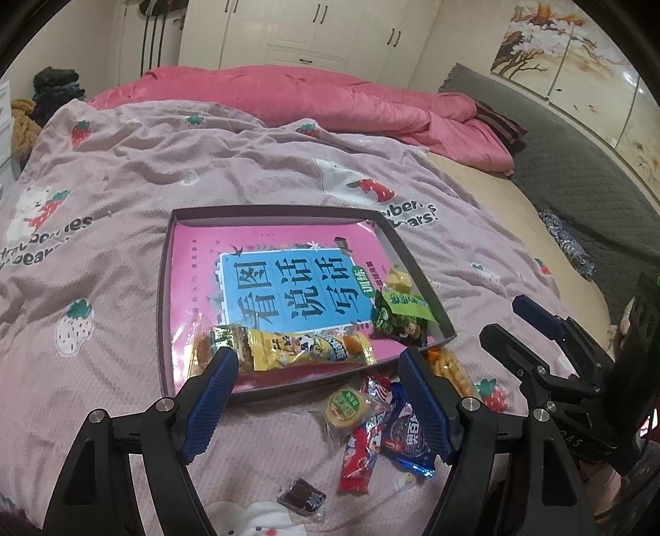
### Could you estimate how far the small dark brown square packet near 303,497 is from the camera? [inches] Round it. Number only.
5

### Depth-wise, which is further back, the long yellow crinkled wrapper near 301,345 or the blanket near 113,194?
blanket

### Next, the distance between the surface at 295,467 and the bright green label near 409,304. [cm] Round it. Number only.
20

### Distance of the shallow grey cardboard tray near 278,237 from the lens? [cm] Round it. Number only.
33

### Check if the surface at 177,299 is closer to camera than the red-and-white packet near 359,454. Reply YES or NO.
NO

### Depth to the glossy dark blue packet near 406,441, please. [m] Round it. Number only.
0.18

